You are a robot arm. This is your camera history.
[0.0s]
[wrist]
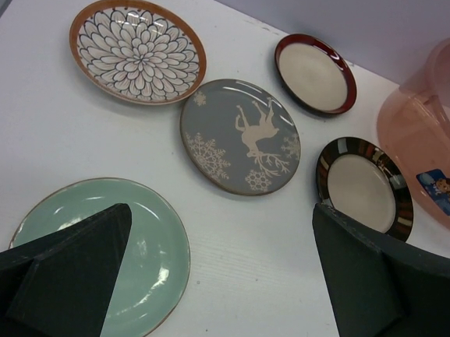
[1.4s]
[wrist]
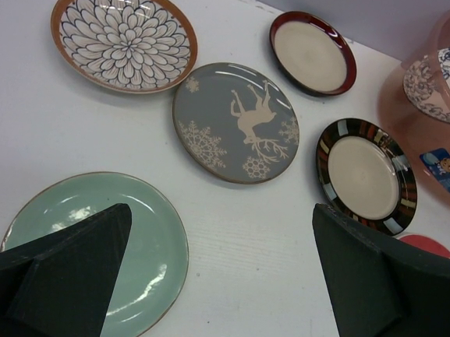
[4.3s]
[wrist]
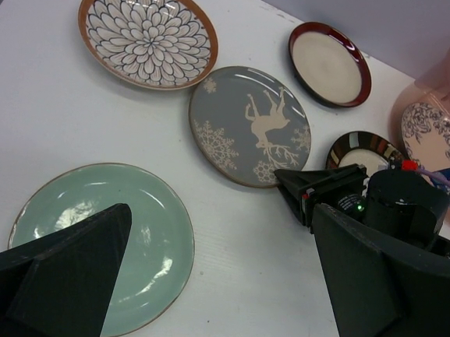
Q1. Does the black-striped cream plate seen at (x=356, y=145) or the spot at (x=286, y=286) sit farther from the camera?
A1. the black-striped cream plate seen at (x=356, y=145)

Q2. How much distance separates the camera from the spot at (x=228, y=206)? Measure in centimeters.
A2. 43.6 cm

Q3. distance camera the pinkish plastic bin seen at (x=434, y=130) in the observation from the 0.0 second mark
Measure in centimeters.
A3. 51.4 cm

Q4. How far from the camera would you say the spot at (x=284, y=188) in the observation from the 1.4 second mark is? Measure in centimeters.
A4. 47.9 cm

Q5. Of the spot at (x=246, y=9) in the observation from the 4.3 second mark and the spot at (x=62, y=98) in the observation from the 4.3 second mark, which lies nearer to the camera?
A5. the spot at (x=62, y=98) in the observation from the 4.3 second mark

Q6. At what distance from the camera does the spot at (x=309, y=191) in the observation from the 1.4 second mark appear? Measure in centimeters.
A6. 49.3 cm

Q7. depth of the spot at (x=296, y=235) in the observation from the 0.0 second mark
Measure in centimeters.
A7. 47.5 cm

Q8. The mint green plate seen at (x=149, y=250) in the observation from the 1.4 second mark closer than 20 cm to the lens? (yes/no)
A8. no

